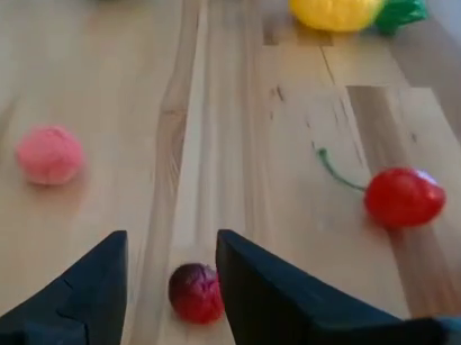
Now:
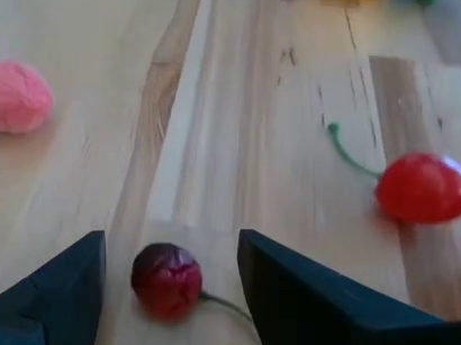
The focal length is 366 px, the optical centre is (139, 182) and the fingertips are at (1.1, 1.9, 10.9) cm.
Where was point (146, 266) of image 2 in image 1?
[180, 284]
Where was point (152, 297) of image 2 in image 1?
[187, 309]
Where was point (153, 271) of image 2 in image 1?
[186, 287]
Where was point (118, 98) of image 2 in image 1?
[135, 145]
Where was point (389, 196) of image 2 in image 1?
[375, 205]
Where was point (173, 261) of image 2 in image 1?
[201, 278]
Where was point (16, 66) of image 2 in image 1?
[54, 131]
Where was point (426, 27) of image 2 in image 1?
[393, 56]
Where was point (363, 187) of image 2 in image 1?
[354, 199]
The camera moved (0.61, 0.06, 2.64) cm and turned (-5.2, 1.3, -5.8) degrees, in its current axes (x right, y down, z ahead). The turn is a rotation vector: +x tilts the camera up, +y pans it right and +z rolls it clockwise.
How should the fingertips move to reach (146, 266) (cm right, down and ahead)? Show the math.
Match in image 1: (180, 284)
Lens distortion: small
Corrected for the turn = (180, 284) rotated by (5.2, -1.3, 5.8) degrees = (162, 252)
Shift in x = 162 - 146 = 16 px
Pixels from centre = 162 - 139 = 23 px
Depth = (focal length · move right - pixels from centre · move ahead) / shift = (366 · 0.61 - 23 · 2.64) / 16 = (223.26 - 60.72) / 16 = 162.54 / 16 = 10.2 cm
Right of the camera = (x - centre x) · depth / focal length = (146 - 139) · 10.2 / 366 = 0.2 cm
Down from the camera = (y - centre y) · depth / focal length = (266 - 182) · 10.2 / 366 = 2.3 cm
From the fingertips = (right, down, depth) - fingertips = (0.2, 2.3, 10.2) - (1.1, 1.9, 10.9) = (-0.9, 0.4, -0.7) cm
Would closing now pinch that exact spot? yes
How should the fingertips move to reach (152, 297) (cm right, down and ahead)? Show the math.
Match in image 1: (187, 309)
Lens distortion: small
Corrected for the turn = (187, 309) rotated by (5.2, -1.3, 5.8) degrees = (166, 276)
Shift in y = 276 - 297 = -21 px
Pixels from centre = 276 - 182 = 94 px
Depth = (focal length · move down - pixels from centre · move ahead) / shift = (366 · 0.06 - 94 · 2.64) / (-21) = (21.96 - 248.16) / (-21) = -226.2 / (-21) = 10.8 cm
Right of the camera = (x - centre x) · depth / focal length = (152 - 139) · 10.8 / 366 = 0.4 cm
Down from the camera = (y - centre y) · depth / focal length = (297 - 182) · 10.8 / 366 = 3.4 cm
From the fingertips = (right, down, depth) - fingertips = (0.4, 3.4, 10.8) - (1.1, 1.9, 10.9) = (-0.7, 1.5, -0.1) cm
Would closing now pinch that exact spot? maybe
